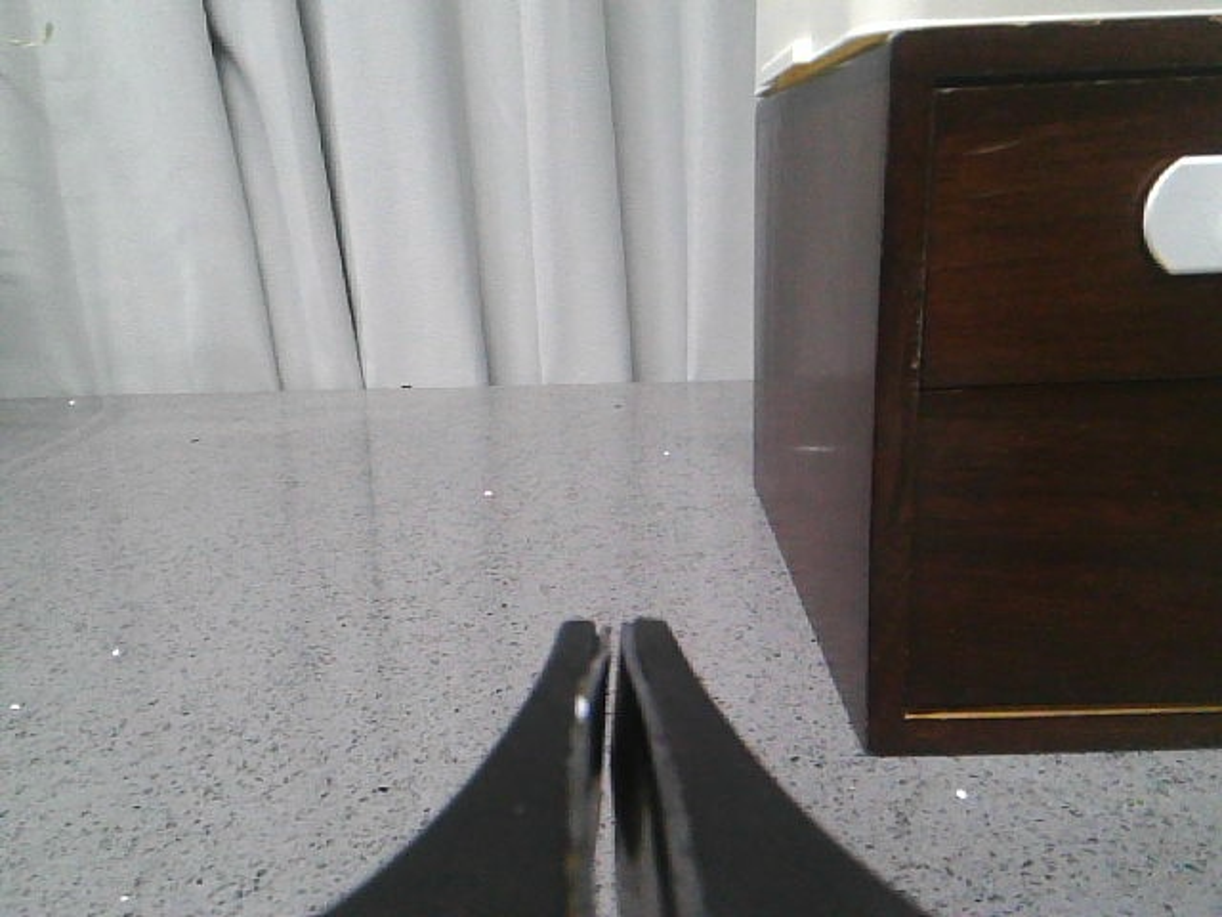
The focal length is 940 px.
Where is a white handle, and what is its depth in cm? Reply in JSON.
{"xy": [1184, 213], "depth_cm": 24.6}
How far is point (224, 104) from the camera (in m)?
0.735
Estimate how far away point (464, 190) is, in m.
0.744
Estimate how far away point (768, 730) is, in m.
0.309
